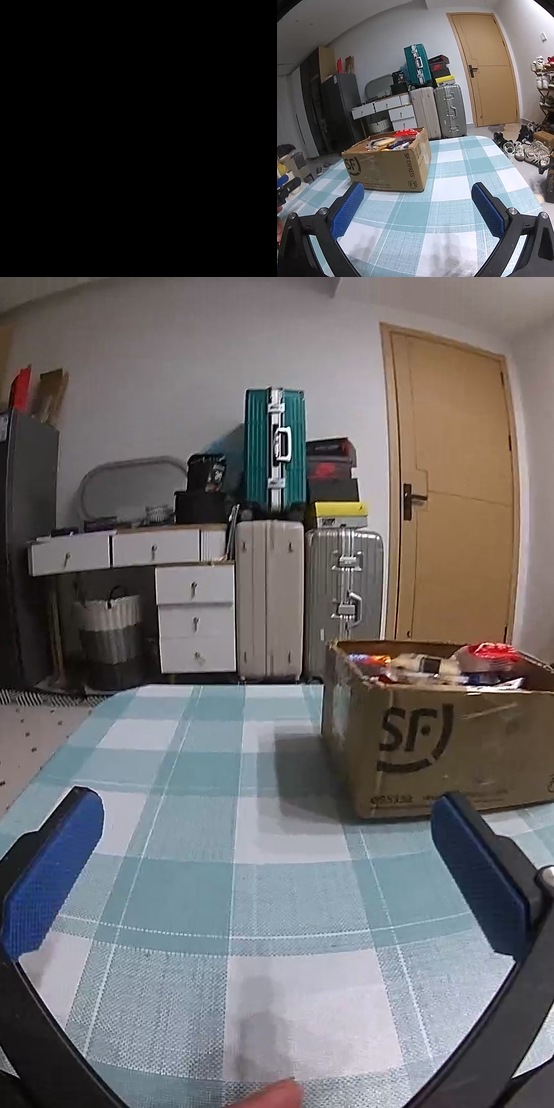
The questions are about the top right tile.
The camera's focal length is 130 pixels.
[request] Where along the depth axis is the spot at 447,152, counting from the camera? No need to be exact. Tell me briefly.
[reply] 422 millimetres, roughly.
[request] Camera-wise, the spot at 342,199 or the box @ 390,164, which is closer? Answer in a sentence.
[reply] It looks like the spot at 342,199 is nearer.
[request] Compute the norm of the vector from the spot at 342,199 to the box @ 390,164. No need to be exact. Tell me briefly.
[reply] 180 millimetres
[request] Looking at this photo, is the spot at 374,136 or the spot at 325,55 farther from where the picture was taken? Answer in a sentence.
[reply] The spot at 325,55 is further away.
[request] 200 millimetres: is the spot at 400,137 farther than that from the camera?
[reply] Yes
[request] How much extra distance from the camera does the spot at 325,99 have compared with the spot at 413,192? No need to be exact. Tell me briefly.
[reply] Roughly 1633 millimetres.
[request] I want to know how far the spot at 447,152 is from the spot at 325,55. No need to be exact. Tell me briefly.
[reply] Best guess: 3062 millimetres.
